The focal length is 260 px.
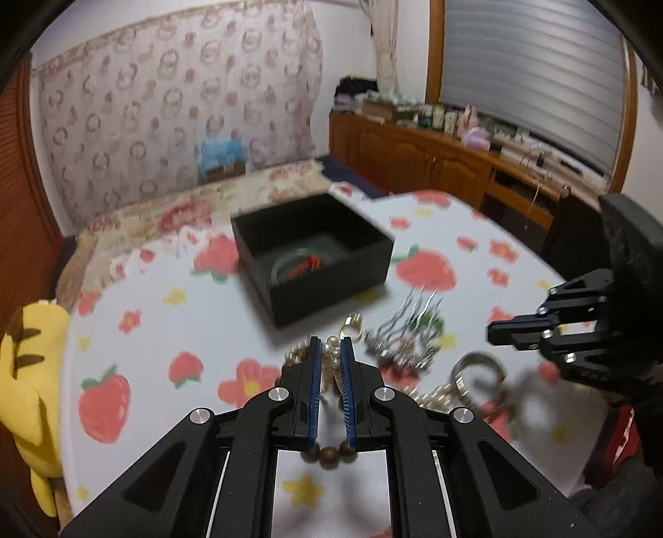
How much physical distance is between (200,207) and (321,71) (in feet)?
5.342

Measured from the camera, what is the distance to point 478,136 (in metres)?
1.101

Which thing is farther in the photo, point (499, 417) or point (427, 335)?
point (427, 335)

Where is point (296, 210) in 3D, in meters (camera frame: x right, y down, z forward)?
(-0.042, -0.087, 0.300)

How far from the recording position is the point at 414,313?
0.801ft

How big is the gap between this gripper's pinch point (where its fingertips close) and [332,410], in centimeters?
7.5

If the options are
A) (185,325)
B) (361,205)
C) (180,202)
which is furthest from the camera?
(180,202)

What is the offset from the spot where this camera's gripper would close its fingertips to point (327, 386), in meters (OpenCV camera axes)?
(-0.003, 0.046, 0.055)

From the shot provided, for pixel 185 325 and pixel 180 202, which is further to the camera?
pixel 180 202

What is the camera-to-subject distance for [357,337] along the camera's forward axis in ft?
0.730

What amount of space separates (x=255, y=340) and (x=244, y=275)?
0.294 ft

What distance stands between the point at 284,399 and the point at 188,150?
2.094m

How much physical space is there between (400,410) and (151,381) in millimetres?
219

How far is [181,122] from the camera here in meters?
1.366

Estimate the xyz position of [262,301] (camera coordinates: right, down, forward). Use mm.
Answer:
(-67, 20, 245)

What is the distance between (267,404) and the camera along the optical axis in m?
0.074

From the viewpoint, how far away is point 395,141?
4.919 feet

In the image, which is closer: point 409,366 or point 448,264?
point 409,366

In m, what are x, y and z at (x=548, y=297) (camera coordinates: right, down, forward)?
(0.180, 0.013, 0.154)

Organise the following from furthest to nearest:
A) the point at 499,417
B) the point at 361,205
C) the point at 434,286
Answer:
the point at 361,205 > the point at 434,286 > the point at 499,417

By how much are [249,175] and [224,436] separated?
1.396 metres

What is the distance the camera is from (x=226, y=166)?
1612 millimetres

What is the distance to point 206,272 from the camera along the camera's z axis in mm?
281

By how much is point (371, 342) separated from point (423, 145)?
1.515 m

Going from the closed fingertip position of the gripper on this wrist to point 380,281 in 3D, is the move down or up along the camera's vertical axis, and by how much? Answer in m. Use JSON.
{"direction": "up", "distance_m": 0.035}

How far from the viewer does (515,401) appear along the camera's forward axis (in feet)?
0.551

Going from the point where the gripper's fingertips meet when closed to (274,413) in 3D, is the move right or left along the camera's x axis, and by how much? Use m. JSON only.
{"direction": "left", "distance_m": 0.018}
